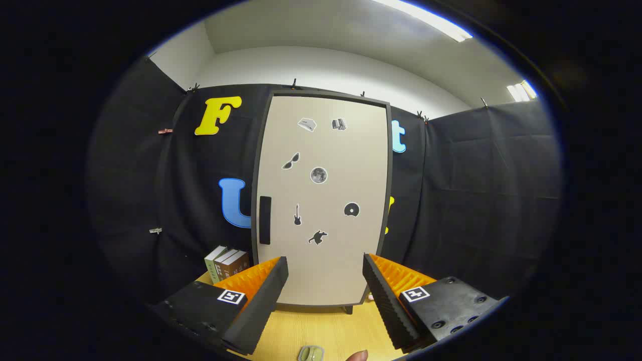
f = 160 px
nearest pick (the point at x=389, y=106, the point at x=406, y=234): the point at x=389, y=106
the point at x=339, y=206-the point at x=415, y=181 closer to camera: the point at x=339, y=206
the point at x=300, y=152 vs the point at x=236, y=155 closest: the point at x=300, y=152
